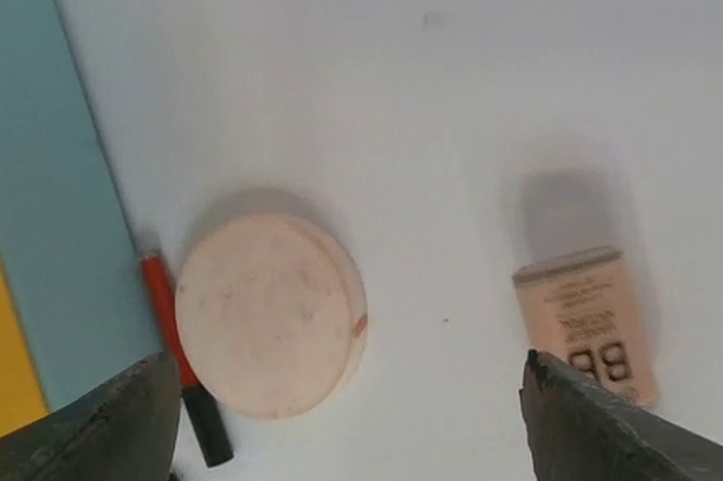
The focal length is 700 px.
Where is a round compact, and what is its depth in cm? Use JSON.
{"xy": [269, 287], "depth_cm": 29.2}
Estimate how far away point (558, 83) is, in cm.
24.4
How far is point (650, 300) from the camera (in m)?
0.239
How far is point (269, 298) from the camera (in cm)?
29.3
